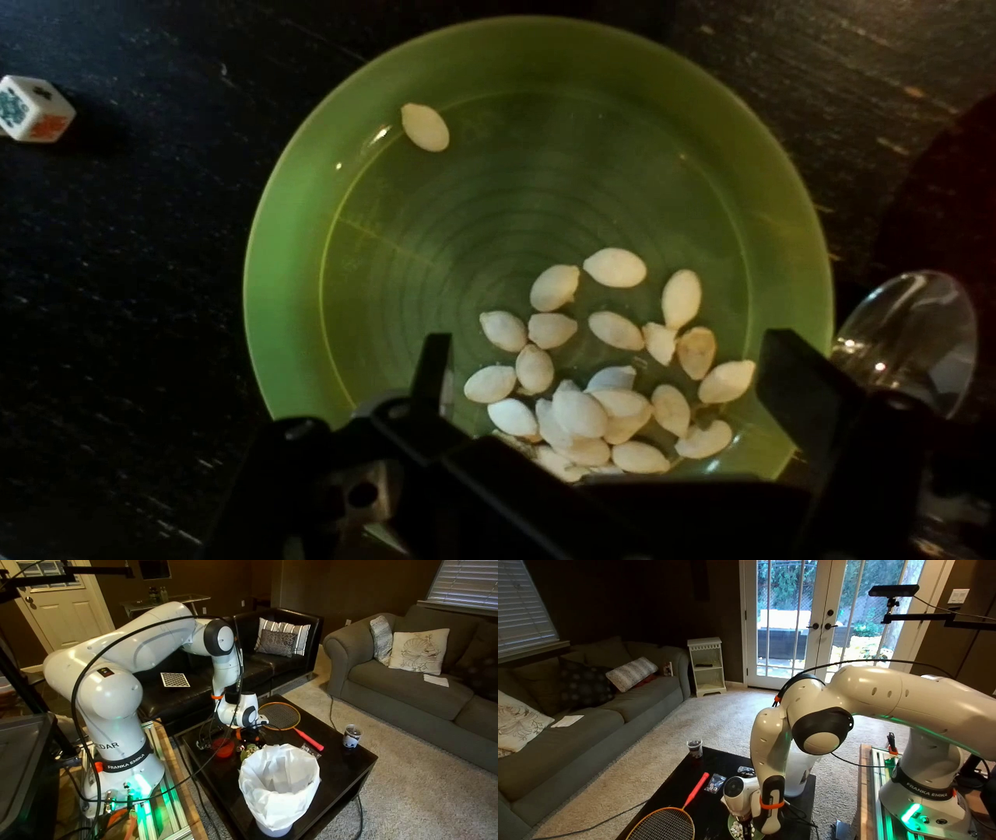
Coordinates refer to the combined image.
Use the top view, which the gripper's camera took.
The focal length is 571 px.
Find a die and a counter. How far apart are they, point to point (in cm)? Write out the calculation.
Die: pixel (37, 109), depth ≈ 20.1 cm
Counter: pixel (116, 311), depth ≈ 22.8 cm
Gap across the image ≈ 7.3 cm
Depth gap = 22.8 − 20.1 = 2.7 cm
Total distance = √(gap across the image² + depth gap²) = √(7.3² + 2.7²) = 7.8 cm
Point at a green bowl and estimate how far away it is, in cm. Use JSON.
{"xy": [283, 263], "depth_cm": 19.7}
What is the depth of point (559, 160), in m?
0.19
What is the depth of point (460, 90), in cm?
18.1
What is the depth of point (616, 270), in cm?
18.9
